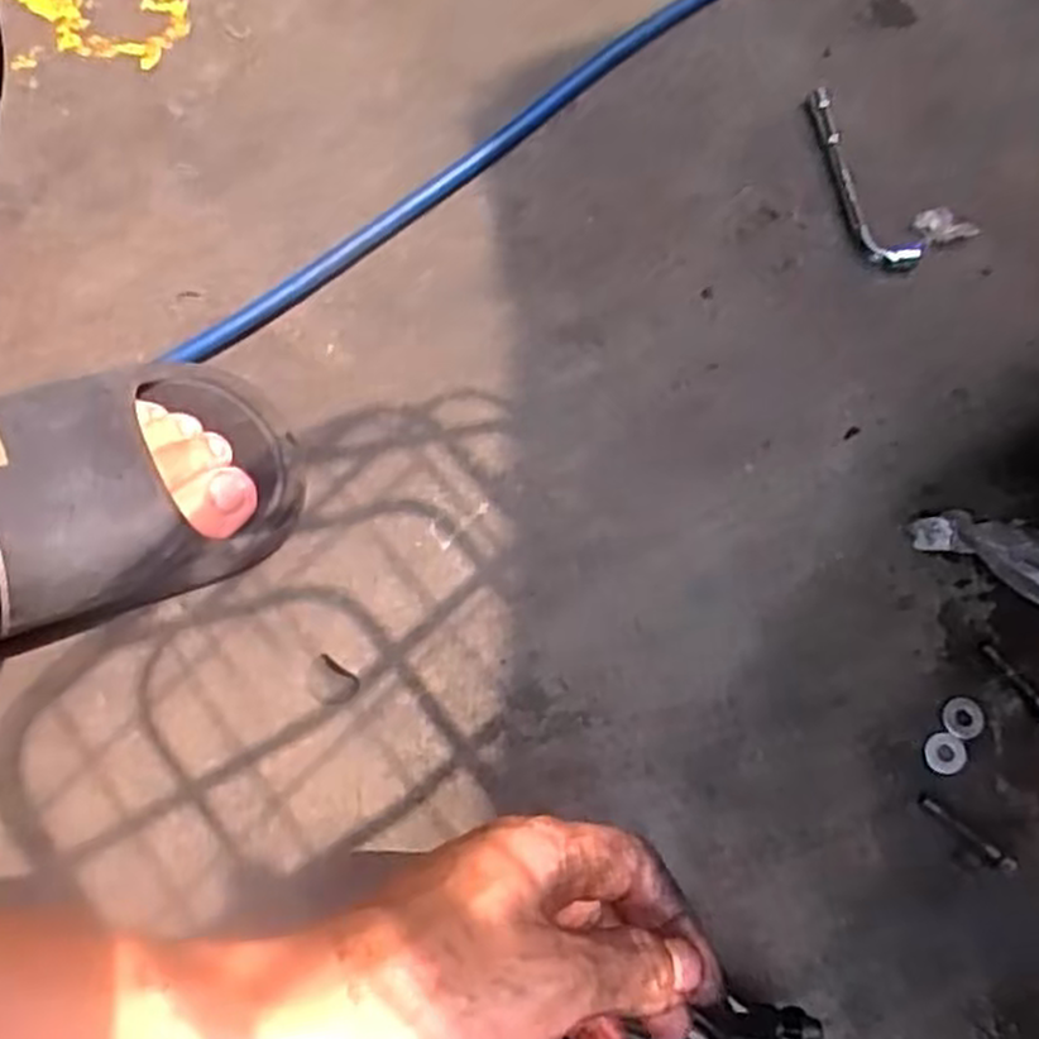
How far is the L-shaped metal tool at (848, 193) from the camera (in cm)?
52.9
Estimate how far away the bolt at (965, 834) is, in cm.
43.0
